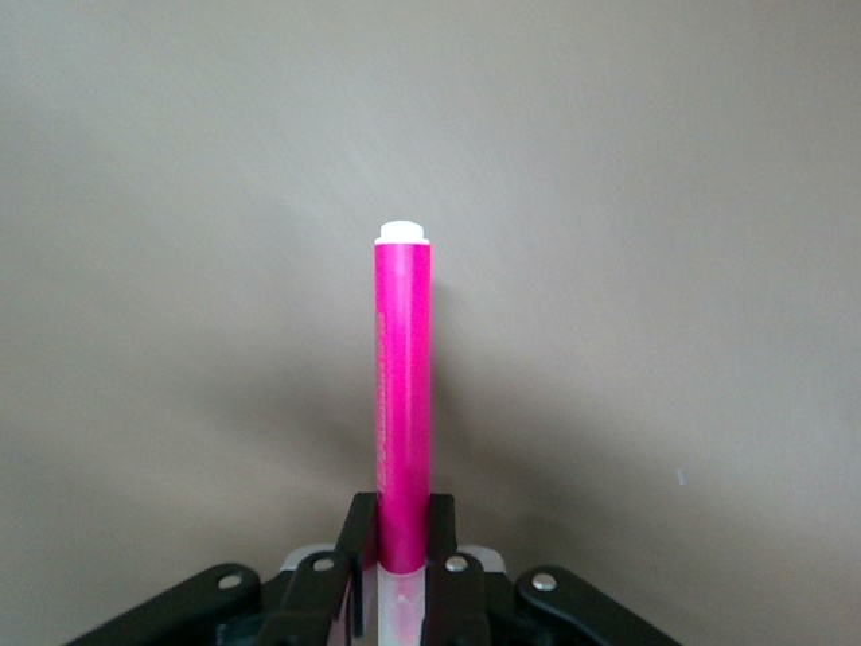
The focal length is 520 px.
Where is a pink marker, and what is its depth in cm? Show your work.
Pixel: (401, 249)
Edges: (403, 222), (403, 573)
Size in pixels = 573 - 222 = 351 px
Real size ≈ 9.3 cm
Distance = focal length · real size / size in pixels = 520 · 9.3 / 351 = 13.8 cm
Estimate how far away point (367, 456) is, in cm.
19.5
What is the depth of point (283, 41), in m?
0.182
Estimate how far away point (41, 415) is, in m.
0.196
